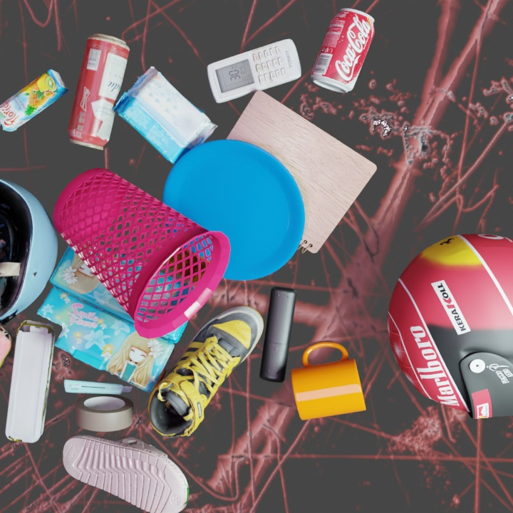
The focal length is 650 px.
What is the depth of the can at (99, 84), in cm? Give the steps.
Opposite edges: (109, 35), (86, 146)
True span across the line of sight ≈ 17.8 cm
Apparent span = √((109 − 86)² + (146 − 35)²) = 113 px
Depth = focal length × true span ÷ apparent span = 650 × 17.8 ÷ 113 = 102.4 cm
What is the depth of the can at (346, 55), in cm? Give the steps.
Opposite edges: (359, 10), (329, 90)
True span across the line of sight ≈ 12.2 cm
Apparent span = √((359 − 329)² + (90 − 10)²) = 85 px
Depth = focal length × true span ÷ apparent span = 650 × 12.2 ÷ 85 = 93.3 cm
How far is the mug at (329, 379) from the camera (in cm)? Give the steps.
Opposite edges: (318, 342), (333, 416)
True span across the line of sight ≈ 11.5 cm
Apparent span = √((333 − 318)² + (416 − 342)²) = 76 px
Depth = focal length × true span ÷ apparent span = 650 × 11.5 ÷ 76 = 98.4 cm
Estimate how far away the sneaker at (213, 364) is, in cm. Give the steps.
Opposite edges: (252, 308), (158, 433)
True span across the line of sight ≈ 24.0 cm
Apparent span = √((252 − 158)² + (433 − 308)²) = 156 px
Depth = focal length × true span ÷ apparent span = 650 × 24.0 ÷ 156 = 100.0 cm
